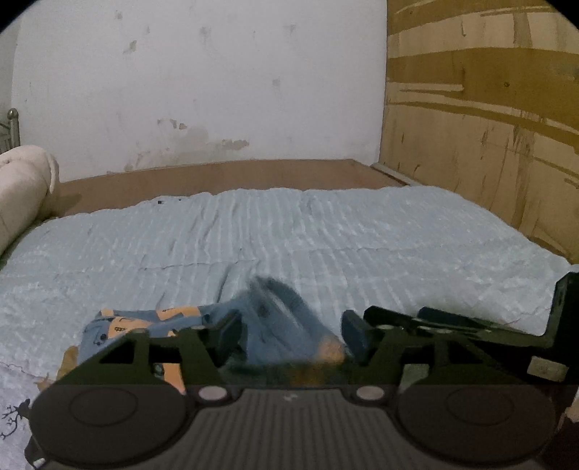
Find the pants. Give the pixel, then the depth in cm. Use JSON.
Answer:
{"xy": [144, 320], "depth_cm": 21.7}

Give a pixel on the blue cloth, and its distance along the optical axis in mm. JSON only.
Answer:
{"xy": [286, 325], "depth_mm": 238}

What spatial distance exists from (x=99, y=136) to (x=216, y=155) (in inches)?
27.58

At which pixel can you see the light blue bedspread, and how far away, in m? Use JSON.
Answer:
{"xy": [289, 231], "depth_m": 0.424}

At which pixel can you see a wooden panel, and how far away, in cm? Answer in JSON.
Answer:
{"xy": [488, 126], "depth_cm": 63.8}

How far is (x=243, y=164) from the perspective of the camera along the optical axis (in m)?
1.209

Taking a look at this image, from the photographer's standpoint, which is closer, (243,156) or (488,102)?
(488,102)

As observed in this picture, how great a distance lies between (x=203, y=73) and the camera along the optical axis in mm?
1064

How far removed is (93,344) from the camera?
0.556 feet

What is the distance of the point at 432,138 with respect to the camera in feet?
3.099

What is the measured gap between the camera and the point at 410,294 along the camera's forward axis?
292 mm

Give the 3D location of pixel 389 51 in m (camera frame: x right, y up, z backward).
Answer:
(0.524, 1.075, -1.090)

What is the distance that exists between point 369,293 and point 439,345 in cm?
21.9

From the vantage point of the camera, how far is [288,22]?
39.21 inches

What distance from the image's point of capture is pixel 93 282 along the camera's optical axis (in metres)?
0.298

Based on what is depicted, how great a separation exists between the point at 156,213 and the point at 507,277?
0.661 m

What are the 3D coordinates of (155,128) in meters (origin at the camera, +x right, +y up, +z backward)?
(-0.706, 0.626, -1.145)

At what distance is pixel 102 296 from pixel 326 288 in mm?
282

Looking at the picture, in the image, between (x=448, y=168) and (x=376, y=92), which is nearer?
(x=448, y=168)

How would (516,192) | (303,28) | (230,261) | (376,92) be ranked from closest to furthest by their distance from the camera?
(230,261)
(516,192)
(303,28)
(376,92)

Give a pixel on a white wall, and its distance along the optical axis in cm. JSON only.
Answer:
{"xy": [199, 90], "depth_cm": 110.3}

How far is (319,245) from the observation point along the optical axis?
39.4 cm
